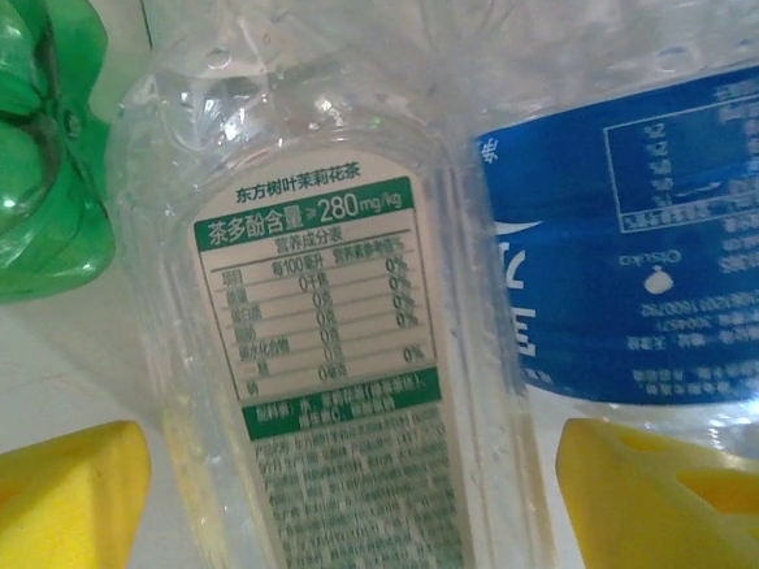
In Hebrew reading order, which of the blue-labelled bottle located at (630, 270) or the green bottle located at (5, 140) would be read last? the green bottle
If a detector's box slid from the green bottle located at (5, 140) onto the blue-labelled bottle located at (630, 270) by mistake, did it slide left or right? right
